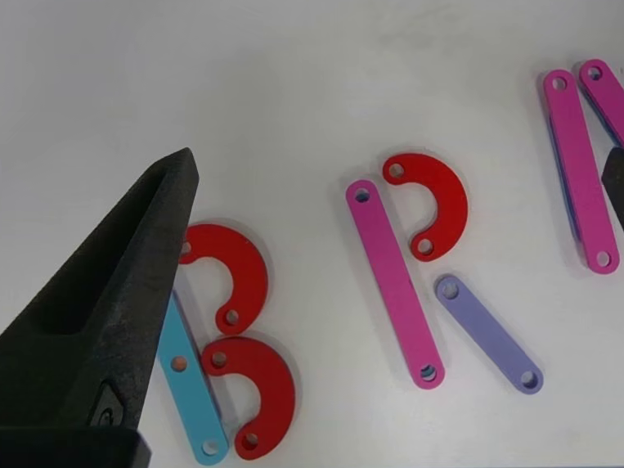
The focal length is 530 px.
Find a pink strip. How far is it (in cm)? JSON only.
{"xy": [424, 364], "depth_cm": 31.1}
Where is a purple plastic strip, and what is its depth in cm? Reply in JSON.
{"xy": [482, 327], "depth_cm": 32.0}
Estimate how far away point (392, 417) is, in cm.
31.6
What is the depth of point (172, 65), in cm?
34.0
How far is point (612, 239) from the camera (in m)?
0.322
